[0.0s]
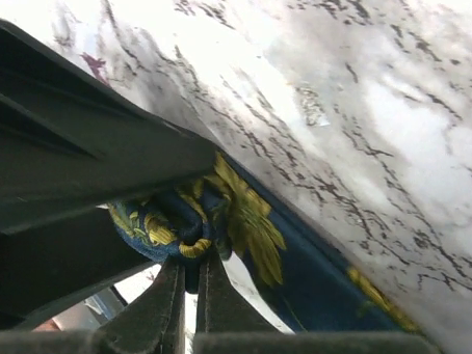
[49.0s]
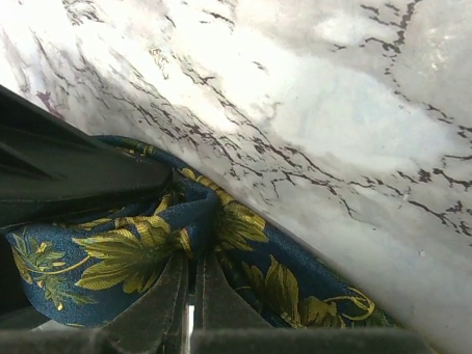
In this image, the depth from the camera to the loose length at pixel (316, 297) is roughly 11.7 cm.
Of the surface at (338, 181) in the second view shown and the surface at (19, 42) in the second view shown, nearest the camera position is the surface at (338, 181) in the second view shown.
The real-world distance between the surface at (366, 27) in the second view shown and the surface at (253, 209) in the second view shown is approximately 6.6 cm.
